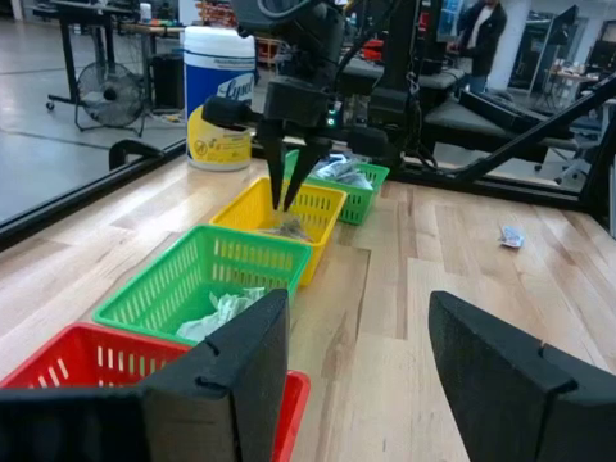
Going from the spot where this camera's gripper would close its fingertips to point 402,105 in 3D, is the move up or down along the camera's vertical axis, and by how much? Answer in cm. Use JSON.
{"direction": "up", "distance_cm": 22.2}

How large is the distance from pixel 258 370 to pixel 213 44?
0.667m

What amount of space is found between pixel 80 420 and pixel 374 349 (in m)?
0.354

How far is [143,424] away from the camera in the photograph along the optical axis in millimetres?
37

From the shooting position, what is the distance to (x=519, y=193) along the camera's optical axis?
74.5cm

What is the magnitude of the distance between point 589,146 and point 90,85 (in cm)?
346.8

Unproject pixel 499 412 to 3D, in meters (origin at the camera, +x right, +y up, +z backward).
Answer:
(0.034, -0.032, -0.071)

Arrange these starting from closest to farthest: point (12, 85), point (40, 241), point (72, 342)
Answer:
point (72, 342) < point (40, 241) < point (12, 85)

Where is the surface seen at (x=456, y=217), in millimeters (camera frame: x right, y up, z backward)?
(235, 21, -650)

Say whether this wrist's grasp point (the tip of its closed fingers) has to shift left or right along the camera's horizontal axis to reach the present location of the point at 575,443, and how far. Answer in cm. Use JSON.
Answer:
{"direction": "right", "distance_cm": 2.1}

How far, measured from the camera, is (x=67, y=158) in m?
2.575

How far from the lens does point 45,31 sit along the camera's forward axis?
5.067 meters

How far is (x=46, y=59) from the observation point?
14.712 ft

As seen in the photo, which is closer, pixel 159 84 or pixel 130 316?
pixel 130 316

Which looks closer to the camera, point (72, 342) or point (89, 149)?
point (72, 342)

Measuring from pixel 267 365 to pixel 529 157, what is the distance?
0.875 m

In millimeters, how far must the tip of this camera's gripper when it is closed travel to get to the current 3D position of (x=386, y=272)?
387

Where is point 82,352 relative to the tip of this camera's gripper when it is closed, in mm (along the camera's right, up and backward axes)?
(-164, -60, -170)

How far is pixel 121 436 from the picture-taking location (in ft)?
0.121

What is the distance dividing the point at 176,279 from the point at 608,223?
0.705 metres

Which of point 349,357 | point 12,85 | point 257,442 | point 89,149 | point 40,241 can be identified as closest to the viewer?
point 257,442

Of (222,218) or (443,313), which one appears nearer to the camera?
(443,313)

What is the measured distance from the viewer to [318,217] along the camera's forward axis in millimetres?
531

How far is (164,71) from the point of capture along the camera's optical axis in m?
3.408

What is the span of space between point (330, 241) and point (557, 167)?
0.556 m

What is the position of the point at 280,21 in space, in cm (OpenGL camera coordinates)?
(-2.3, 17.8, -35.4)

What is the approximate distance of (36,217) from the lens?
0.490 m
